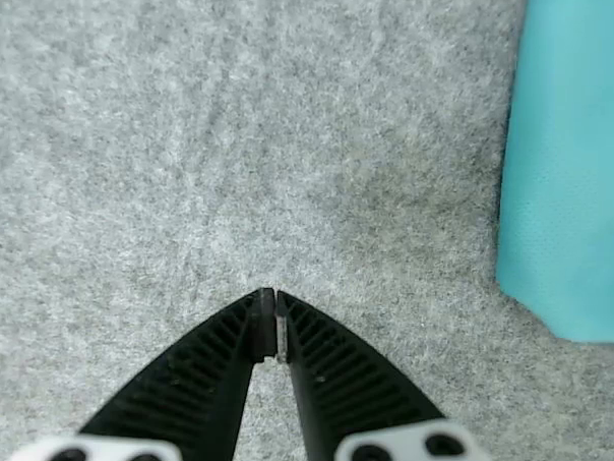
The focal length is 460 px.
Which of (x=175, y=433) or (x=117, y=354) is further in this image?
(x=117, y=354)

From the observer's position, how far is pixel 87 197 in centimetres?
16.0

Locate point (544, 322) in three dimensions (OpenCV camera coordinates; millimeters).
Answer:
(84, 32, 167)

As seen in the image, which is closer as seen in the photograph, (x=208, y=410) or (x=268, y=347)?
(x=208, y=410)

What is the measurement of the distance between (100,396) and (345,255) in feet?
0.376

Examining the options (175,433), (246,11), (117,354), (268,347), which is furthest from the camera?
(117,354)

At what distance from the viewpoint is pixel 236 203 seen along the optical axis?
16.0 centimetres

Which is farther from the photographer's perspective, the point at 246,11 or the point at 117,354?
the point at 117,354

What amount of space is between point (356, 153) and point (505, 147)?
49mm

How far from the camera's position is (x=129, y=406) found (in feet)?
0.278

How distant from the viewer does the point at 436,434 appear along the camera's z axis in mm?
78

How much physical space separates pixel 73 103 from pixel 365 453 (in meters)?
0.138

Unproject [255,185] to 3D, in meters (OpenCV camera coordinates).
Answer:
(-0.018, -0.015, 0.158)

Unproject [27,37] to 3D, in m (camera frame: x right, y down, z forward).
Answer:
(-0.089, -0.061, 0.144)

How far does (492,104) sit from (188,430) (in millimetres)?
130

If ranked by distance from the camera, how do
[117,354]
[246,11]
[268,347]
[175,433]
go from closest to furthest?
[175,433] < [268,347] < [246,11] < [117,354]

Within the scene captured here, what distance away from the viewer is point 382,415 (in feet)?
0.276

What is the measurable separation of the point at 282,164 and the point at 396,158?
39 mm

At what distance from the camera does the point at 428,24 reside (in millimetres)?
143

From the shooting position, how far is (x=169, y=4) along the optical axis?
0.464 ft

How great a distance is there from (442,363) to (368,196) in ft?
0.238

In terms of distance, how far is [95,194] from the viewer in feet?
0.524

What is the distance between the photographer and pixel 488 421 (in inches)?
7.36
